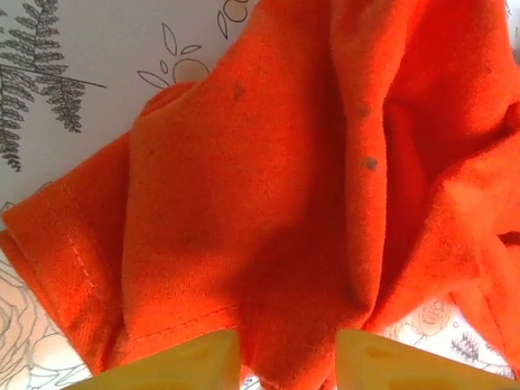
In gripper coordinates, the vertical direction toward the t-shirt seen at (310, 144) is up.
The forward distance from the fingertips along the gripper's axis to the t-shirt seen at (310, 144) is 1.5 in.
